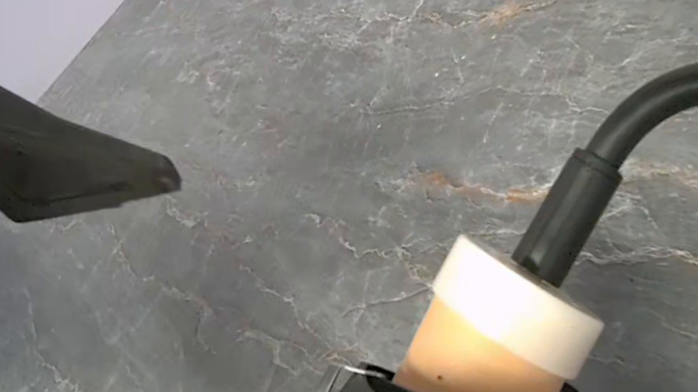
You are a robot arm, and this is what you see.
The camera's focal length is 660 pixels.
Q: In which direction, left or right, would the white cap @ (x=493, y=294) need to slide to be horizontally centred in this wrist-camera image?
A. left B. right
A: A. left
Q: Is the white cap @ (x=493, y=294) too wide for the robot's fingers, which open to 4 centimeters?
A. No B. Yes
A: A. No
